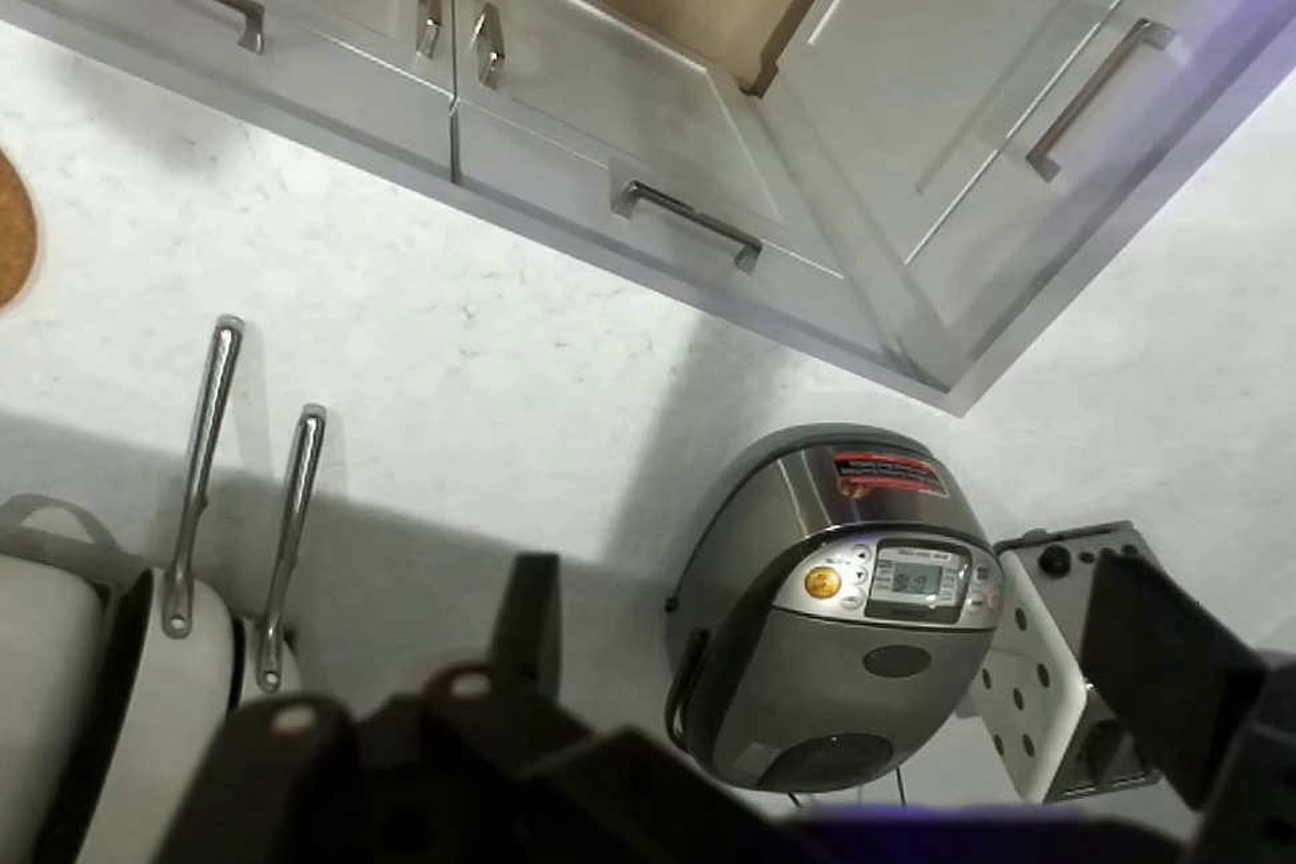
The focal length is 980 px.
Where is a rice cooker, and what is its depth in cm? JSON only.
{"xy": [834, 605], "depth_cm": 74.1}
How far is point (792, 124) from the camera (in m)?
1.378
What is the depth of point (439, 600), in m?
0.931
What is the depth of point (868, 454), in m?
0.810
